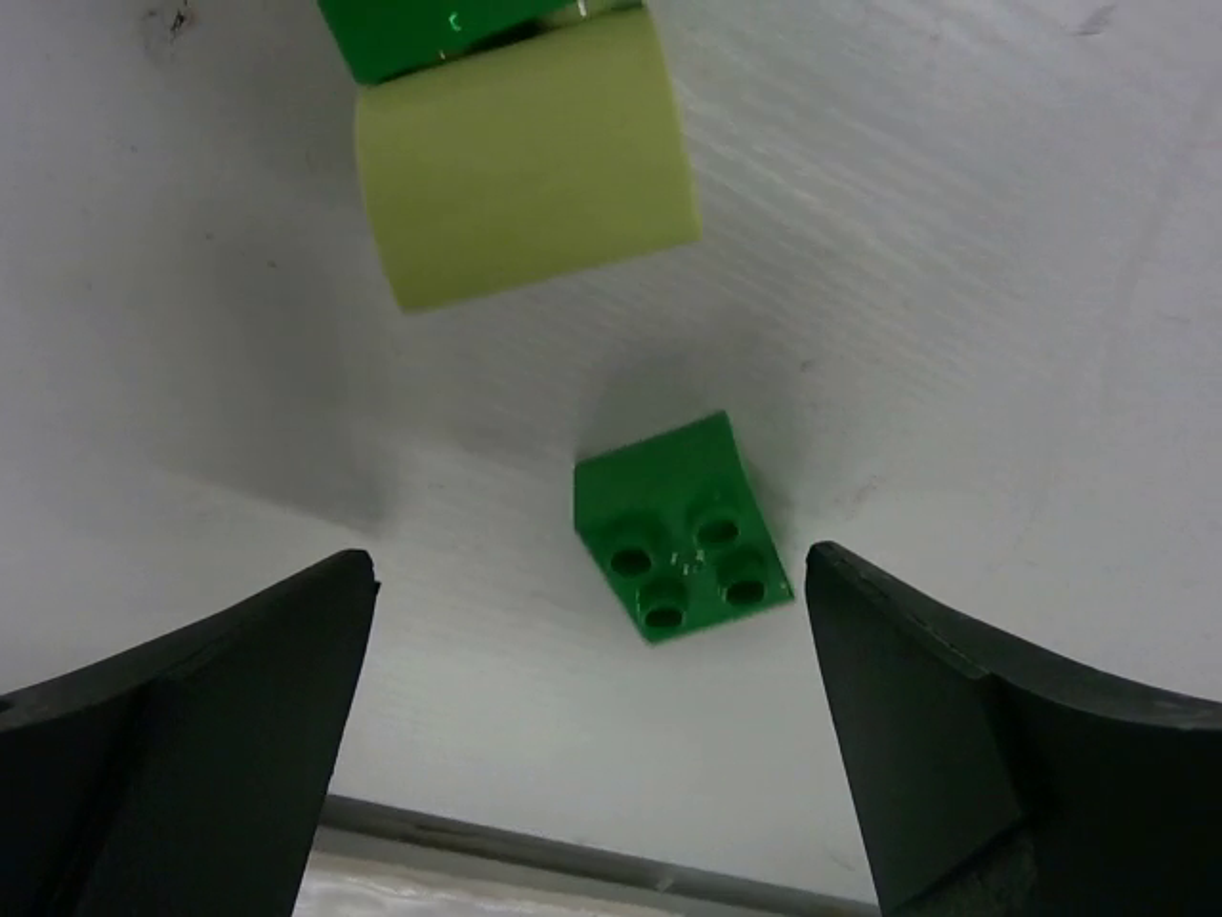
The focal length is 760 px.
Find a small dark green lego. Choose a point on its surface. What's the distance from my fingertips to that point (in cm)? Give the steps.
Where the fingertips would meet: pixel (588, 561), depth: about 14.9 cm
Small dark green lego: pixel (682, 528), depth: about 13.3 cm
Forward = object depth - fingertip depth = 13.3 - 14.9 = -1.6 cm
Right of the fingertips: about 1.7 cm
Down from the fingertips: about -0.8 cm
Straight-line distance = sqrt(forward^2 + right^2 + down^2) = sqrt((-1.6)^2 + 1.7^2 + (-0.8)^2) = 2.5 cm
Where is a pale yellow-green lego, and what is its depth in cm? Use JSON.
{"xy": [524, 184], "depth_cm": 7.3}
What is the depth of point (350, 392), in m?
0.14
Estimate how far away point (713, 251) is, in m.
0.12
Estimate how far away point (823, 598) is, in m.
0.14
